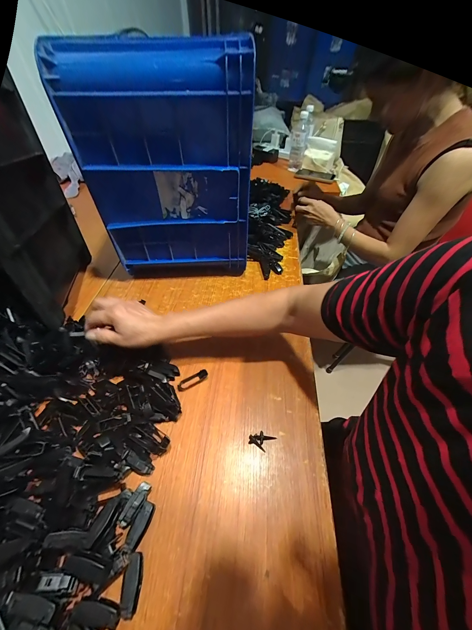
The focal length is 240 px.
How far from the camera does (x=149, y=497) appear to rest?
1.073 feet

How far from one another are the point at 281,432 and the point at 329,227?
580 millimetres

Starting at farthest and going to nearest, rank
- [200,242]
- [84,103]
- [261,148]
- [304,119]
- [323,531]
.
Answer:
[261,148], [304,119], [200,242], [84,103], [323,531]

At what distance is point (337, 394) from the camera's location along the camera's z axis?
1.064m

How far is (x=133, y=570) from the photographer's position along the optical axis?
275 millimetres

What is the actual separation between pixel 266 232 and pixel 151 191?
334mm

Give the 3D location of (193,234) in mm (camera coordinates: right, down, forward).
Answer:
(-100, -191, 567)

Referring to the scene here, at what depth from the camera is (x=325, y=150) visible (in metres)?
1.033

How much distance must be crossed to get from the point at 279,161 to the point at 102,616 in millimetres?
1482

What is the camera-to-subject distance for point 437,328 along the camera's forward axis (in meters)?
0.188

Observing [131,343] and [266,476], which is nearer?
[266,476]

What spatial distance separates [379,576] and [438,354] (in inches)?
8.67

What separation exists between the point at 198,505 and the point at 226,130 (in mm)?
569

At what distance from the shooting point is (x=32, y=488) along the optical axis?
324 mm

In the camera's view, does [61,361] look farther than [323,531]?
Yes

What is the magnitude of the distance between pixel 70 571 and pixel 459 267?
48.0cm

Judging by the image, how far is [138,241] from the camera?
0.534m

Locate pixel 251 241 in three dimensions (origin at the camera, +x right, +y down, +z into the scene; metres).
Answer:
(0.043, -0.209, 0.678)

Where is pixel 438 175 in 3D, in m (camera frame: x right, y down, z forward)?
(0.455, -0.314, 0.540)

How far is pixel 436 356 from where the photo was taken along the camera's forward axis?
0.612 feet

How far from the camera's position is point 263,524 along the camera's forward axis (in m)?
0.308

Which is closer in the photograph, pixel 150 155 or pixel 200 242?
pixel 150 155

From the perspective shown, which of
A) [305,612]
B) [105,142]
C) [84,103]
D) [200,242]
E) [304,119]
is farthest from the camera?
[304,119]
